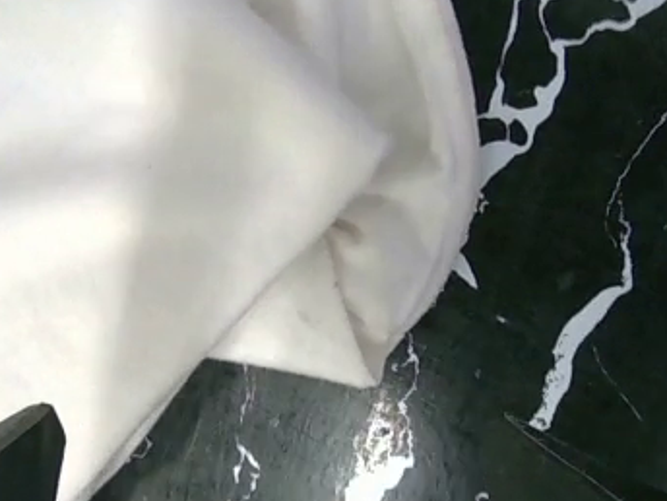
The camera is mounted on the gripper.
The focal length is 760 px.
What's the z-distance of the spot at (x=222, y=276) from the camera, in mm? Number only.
183

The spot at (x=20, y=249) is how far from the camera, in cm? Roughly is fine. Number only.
18

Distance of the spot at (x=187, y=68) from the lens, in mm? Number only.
178

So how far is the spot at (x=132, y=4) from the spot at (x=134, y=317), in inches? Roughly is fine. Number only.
3

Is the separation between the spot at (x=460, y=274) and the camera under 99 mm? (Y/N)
N

